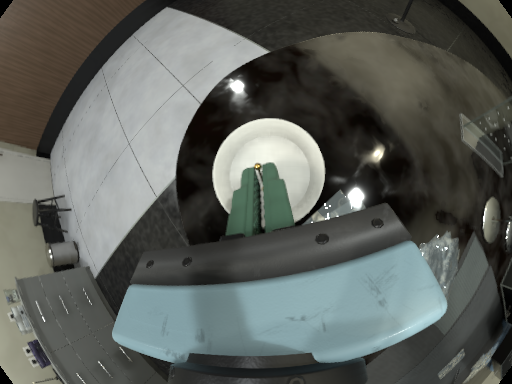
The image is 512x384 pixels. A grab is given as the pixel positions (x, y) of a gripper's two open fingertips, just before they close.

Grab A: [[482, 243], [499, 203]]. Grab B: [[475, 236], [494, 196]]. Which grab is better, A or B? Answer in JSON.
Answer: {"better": "A", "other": "slips"}

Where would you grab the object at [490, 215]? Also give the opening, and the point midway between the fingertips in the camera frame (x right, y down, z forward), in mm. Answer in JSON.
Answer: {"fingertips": [[485, 196], [495, 242]], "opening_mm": 90, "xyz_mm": [363, 44, 112]}

